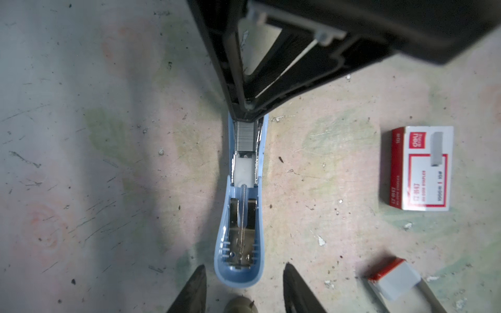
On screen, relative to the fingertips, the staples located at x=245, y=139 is higher.
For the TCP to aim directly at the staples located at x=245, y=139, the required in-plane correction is 0.2 centimeters right and 5.4 centimeters up.
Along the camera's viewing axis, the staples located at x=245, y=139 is 11.2 centimeters out.
